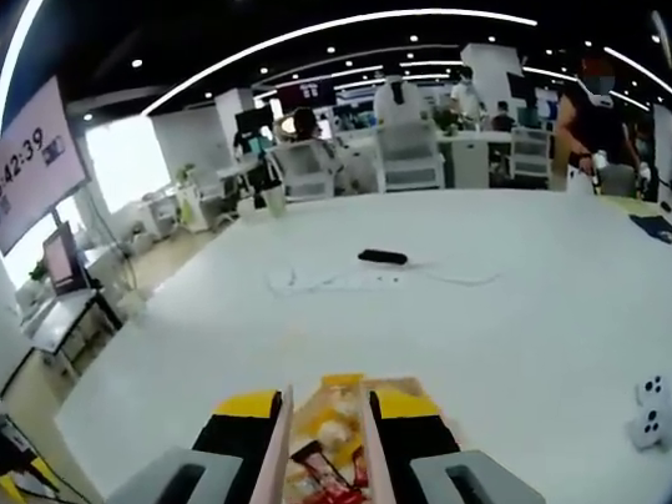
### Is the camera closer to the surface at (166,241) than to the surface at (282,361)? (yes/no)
No.

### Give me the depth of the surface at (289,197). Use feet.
Approximately 7.3 feet.

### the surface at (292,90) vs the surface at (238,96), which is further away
The surface at (238,96).

